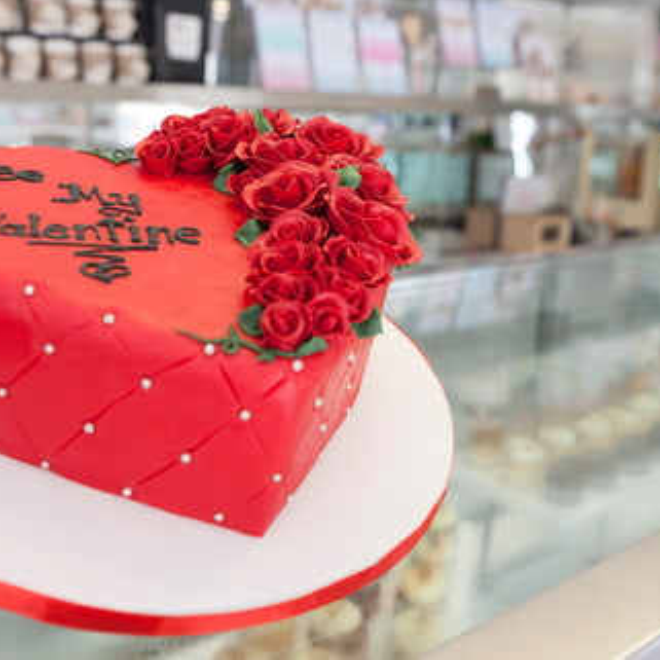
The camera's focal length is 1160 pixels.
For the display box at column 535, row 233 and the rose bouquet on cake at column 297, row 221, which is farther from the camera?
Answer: Depth comparison of the display box at column 535, row 233 and the rose bouquet on cake at column 297, row 221: the farther is the display box.
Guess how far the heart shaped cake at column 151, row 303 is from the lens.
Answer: Relative to the camera, the heart shaped cake at column 151, row 303 sits at a depth of 0.558 m.
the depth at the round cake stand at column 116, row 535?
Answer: The distance between the camera and the round cake stand at column 116, row 535 comes out to 0.537 m.
